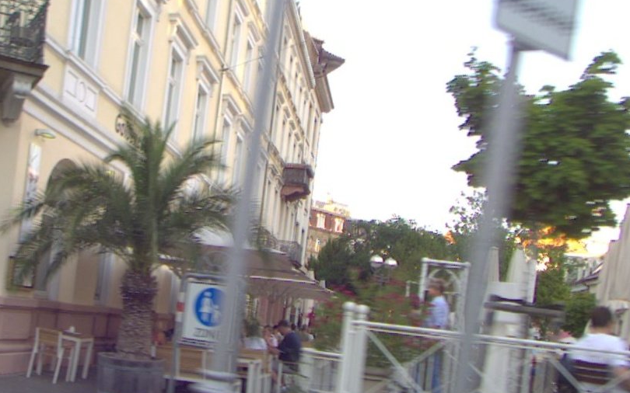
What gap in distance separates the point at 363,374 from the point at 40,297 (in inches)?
353

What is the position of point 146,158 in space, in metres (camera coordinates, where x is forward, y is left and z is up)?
(10.93, 2.41, 0.55)

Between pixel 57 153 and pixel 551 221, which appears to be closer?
pixel 551 221

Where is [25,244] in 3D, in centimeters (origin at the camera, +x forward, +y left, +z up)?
(1000, 394, -58)

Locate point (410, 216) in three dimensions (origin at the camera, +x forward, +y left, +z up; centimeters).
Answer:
(7033, -792, -186)

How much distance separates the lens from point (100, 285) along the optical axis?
56.5 feet

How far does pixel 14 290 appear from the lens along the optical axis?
9751 mm

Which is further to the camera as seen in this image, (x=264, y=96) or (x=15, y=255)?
(x=15, y=255)

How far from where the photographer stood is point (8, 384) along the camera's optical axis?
35.2 feet

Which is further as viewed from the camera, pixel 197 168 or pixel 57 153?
pixel 57 153

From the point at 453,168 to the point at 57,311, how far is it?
29.0ft

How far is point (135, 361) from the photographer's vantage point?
1024 cm

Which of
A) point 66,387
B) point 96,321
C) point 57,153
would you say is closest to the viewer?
point 66,387

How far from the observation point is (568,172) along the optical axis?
7.06 meters

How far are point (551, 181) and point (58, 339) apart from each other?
8.03 m

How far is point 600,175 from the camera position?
24.1 feet

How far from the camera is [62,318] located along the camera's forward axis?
1431 centimetres

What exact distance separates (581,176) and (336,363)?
3.10 metres

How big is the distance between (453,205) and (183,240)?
68199mm

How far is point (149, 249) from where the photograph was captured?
10.8 meters

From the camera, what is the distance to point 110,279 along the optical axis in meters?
17.3

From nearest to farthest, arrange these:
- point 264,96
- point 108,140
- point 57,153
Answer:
point 264,96 < point 57,153 < point 108,140

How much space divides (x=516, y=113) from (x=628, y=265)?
17078 millimetres
